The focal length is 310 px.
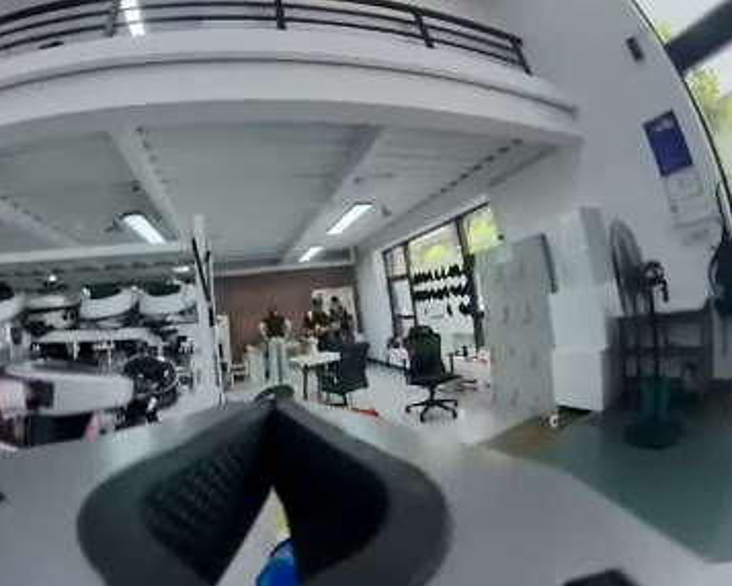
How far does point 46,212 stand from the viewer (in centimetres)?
232.3

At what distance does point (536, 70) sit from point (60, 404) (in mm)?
4236

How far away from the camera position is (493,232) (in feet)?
13.97

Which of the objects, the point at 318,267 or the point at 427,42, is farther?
the point at 318,267

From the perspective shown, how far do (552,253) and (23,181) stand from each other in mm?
5254

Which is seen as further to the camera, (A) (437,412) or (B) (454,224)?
(B) (454,224)

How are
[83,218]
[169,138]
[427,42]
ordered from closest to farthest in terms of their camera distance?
[169,138]
[427,42]
[83,218]

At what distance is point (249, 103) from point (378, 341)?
481.7 centimetres

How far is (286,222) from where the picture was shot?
14.820 feet

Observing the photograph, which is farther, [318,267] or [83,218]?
[318,267]

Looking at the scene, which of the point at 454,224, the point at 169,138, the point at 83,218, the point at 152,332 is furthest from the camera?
the point at 454,224

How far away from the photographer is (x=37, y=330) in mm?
986

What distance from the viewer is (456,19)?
2.49 meters

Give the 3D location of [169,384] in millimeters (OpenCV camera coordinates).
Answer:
(-968, 501, 1350)

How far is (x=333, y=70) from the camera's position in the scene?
5.386 ft

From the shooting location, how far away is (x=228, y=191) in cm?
307.9

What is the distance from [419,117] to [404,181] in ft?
6.27

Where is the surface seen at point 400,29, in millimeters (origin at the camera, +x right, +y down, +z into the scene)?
(447, -2305, 2235)

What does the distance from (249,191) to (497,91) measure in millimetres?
2697

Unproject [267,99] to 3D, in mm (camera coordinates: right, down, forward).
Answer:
(-514, -1099, 1471)

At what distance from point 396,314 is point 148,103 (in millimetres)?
5037

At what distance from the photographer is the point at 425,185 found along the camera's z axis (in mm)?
4166

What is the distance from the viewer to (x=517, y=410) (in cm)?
328.6
